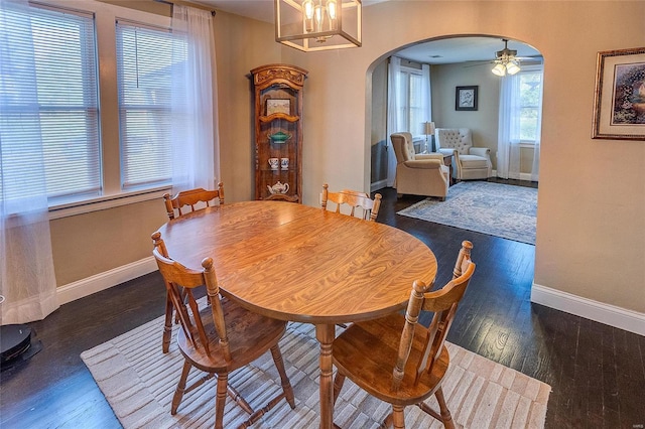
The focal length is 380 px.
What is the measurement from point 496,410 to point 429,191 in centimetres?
471

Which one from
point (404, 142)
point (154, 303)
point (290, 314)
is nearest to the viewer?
point (290, 314)

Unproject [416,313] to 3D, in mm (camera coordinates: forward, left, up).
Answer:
(1210, -299, -315)

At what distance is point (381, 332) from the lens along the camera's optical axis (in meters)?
1.67

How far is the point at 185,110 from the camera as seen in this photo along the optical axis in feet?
11.7

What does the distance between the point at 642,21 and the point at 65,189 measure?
13.5 feet

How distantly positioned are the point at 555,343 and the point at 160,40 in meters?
3.87

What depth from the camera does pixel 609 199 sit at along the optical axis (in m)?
2.61

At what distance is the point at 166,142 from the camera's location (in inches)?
139

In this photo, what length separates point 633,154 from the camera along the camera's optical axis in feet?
8.14

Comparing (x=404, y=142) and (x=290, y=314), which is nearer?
(x=290, y=314)

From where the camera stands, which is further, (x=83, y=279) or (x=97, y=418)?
(x=83, y=279)

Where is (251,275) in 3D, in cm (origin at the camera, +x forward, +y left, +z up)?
(159, 30, -25)

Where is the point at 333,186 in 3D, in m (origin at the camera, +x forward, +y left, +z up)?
(4.41, -0.12, 0.32)

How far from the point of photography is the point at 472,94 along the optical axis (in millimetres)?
8625

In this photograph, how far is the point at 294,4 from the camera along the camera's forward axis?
6.61 ft

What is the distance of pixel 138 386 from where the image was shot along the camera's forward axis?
206 centimetres

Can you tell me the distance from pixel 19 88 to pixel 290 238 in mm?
2093

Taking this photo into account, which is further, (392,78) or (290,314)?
(392,78)

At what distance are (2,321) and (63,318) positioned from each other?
1.13 ft

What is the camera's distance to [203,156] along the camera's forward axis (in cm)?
372

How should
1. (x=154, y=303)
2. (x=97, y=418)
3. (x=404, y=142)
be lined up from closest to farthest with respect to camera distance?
(x=97, y=418)
(x=154, y=303)
(x=404, y=142)

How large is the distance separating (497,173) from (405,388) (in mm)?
8124
